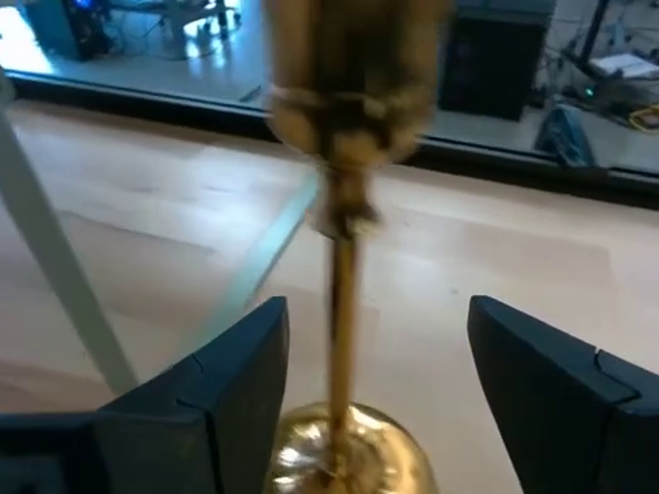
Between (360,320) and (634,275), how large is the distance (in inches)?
6.03

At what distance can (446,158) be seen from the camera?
309mm

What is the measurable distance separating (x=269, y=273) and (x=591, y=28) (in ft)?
10.36

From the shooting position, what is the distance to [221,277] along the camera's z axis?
0.752ft

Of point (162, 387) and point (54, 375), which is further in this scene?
point (54, 375)

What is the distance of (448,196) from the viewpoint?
28.8 cm

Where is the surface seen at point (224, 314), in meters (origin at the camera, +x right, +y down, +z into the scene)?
(-0.049, 0.032, 0.210)

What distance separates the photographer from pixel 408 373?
185 millimetres

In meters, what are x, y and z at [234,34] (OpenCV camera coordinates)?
(-0.741, -1.655, 3.482)

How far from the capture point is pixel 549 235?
10.15 inches

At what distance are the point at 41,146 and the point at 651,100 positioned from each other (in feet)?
10.00

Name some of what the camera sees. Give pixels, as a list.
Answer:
- shiny gold candle stick holder (342,276)

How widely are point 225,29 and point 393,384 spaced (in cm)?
385.4

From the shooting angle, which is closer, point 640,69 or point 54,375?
point 54,375

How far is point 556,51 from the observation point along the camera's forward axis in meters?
2.77

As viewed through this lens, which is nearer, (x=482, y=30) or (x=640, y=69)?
(x=482, y=30)

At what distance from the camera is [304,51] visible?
6.5 cm

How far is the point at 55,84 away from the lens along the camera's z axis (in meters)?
0.39
